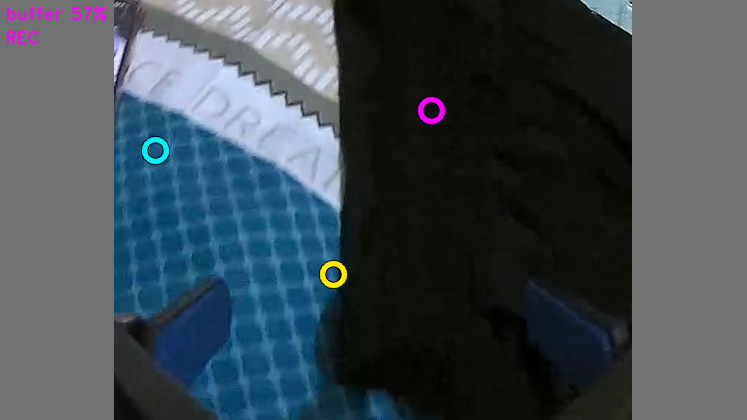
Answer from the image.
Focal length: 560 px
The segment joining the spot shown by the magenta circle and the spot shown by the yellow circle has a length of 99 millimeters.
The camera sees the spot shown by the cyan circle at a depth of 249 millimeters.
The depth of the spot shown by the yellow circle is 243 millimeters.
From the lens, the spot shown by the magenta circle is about 281 millimeters away.
